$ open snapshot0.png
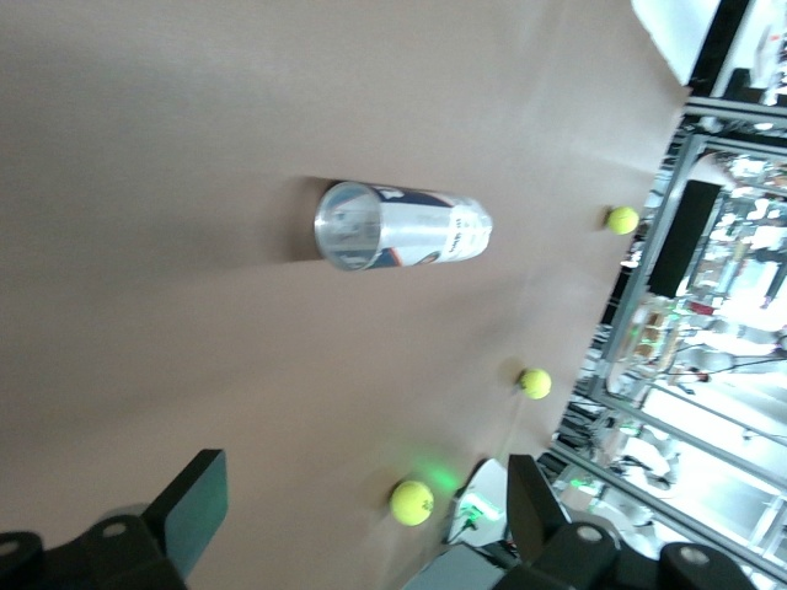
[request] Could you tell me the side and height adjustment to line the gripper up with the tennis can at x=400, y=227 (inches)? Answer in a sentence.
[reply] The gripper is lined up with the tennis can at x=400, y=227 once it moves 0.5 inches to the right and 4.0 inches up.
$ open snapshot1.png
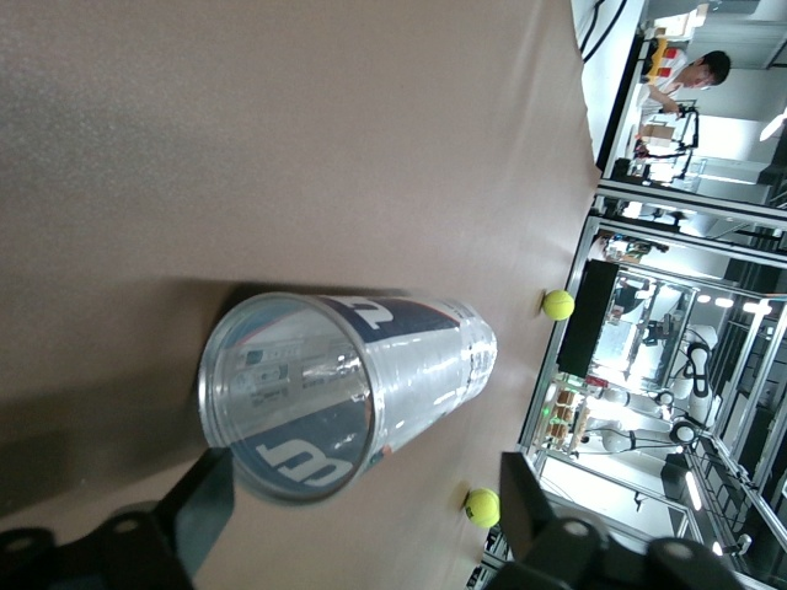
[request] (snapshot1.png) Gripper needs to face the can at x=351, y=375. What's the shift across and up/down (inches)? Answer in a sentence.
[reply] To center the can at x=351, y=375 on the tool axis, the gripper moves 0.4 inches to the left and 1.1 inches up.
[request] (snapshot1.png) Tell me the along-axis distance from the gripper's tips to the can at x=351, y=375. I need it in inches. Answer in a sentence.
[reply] Along the gripper's pointing direction, the can at x=351, y=375 lies ahead of the fingertips by 1.5 inches.
